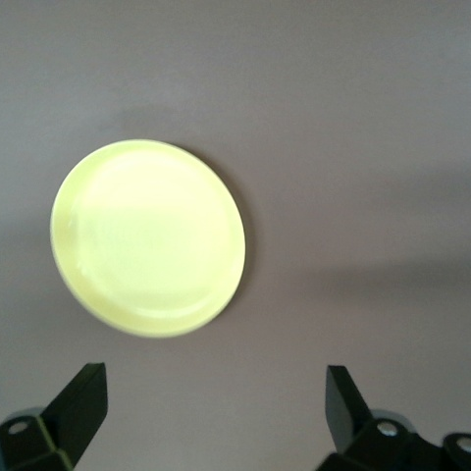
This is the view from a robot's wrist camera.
The horizontal offset in the image from the tool tip to the yellow plate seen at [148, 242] is 8 centimeters left.
Counting only the direction the gripper points, the yellow plate is ahead of the jaw tips by 20 centimeters.
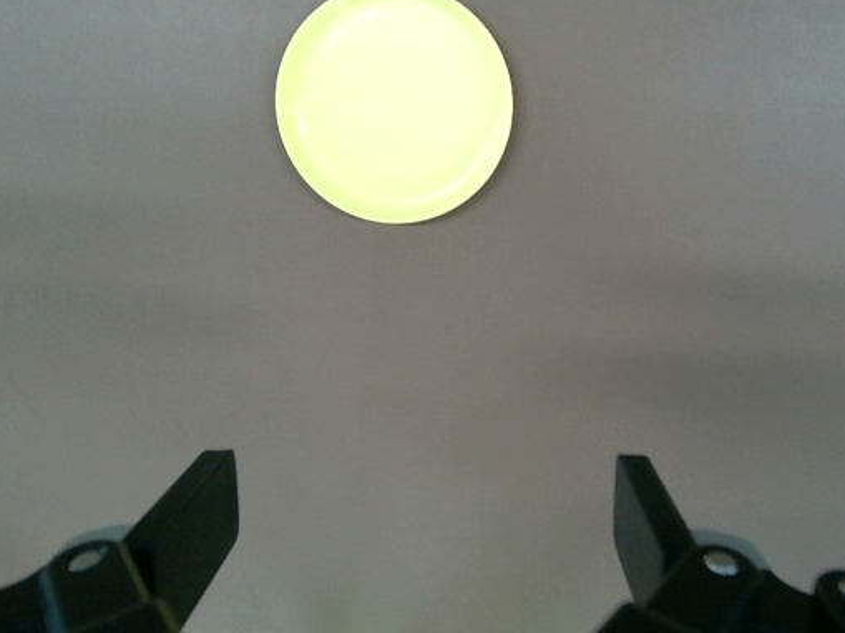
The horizontal offset in the image from the tool tip to the yellow plate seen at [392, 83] is 5 centimeters left.
Counting only the direction the gripper points, the yellow plate is ahead of the jaw tips by 36 centimeters.
